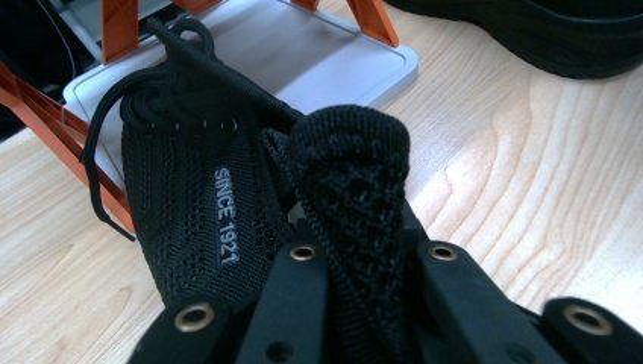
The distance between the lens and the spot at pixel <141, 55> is 13.3 in.
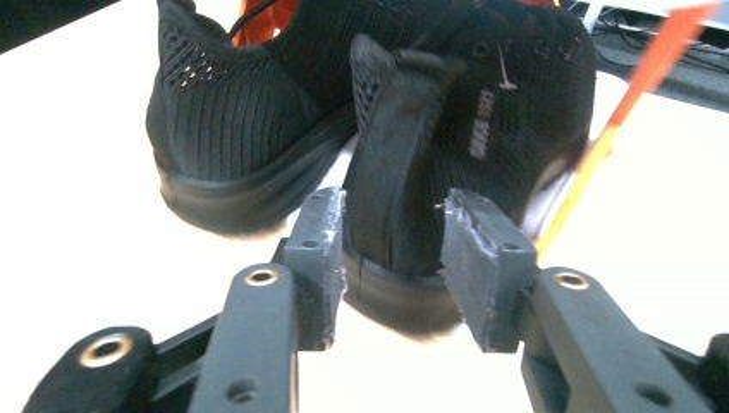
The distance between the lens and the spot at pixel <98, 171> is 10.9 in.
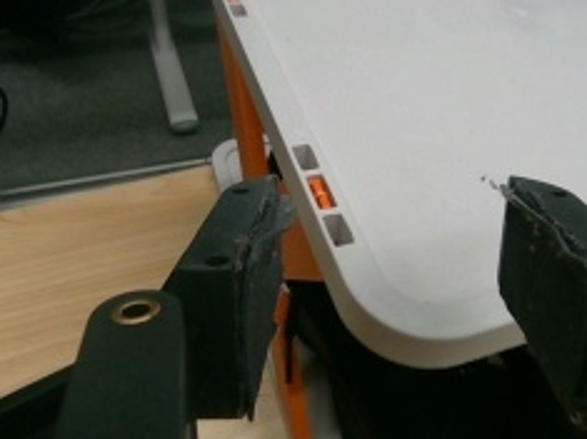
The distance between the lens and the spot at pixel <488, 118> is 6.7 in.
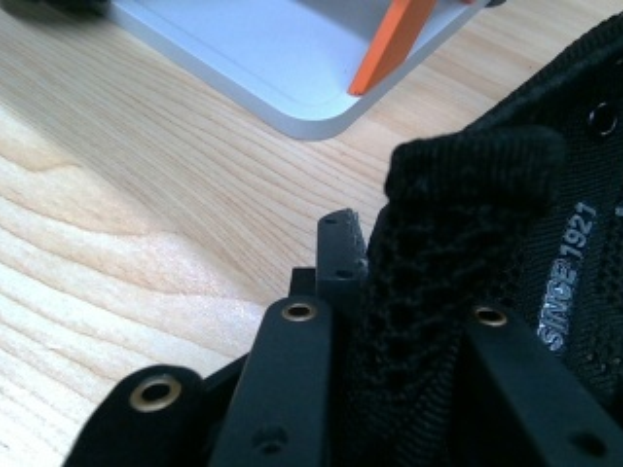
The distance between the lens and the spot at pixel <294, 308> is 3.1 in.
